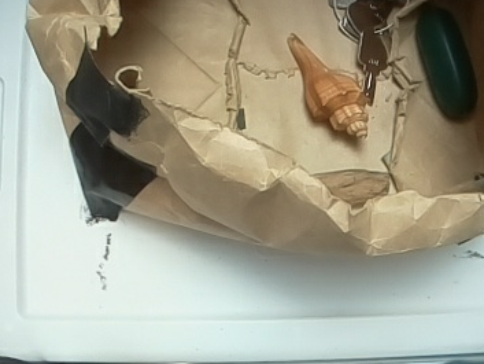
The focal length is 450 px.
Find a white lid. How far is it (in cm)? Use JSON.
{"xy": [274, 306], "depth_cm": 28.7}
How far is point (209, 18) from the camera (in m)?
0.30
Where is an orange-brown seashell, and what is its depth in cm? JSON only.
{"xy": [328, 88], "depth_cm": 27.3}
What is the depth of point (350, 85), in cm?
27.1
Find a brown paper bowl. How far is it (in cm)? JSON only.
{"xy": [235, 171], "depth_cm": 17.5}
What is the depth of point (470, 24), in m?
0.28
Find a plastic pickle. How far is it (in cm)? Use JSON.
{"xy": [447, 62], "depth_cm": 27.7}
